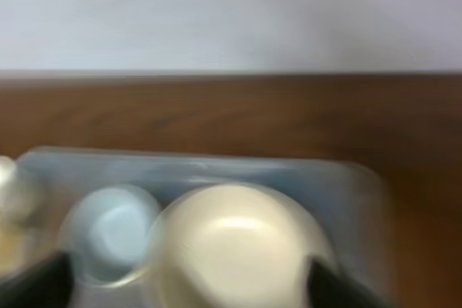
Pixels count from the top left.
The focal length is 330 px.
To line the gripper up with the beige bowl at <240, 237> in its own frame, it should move 2.3 inches to the right and 6.4 inches down.
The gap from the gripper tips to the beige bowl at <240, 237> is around 11.3 inches.
